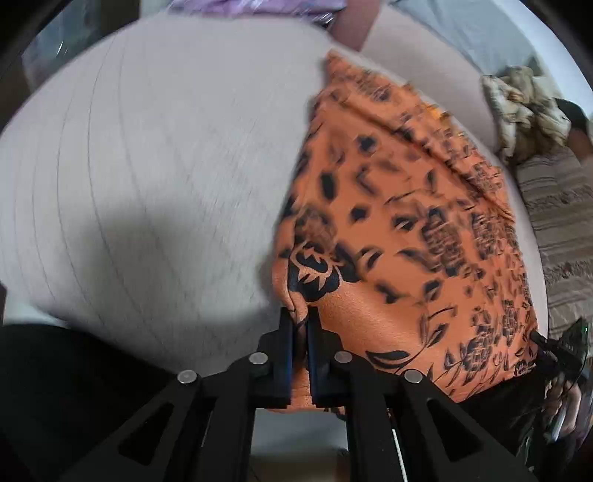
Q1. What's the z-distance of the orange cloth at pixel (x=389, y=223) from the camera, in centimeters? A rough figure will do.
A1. Approximately 18 cm.

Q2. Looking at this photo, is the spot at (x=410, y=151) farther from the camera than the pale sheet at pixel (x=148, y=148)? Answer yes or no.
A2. Yes.

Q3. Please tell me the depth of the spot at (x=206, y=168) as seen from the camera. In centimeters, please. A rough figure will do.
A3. Approximately 14 cm.

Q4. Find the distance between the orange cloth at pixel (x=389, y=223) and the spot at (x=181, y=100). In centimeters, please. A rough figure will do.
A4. Approximately 23 cm.

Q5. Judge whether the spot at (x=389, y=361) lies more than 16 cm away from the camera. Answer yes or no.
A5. No.

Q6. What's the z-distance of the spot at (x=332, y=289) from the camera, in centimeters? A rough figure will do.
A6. Approximately 13 cm.

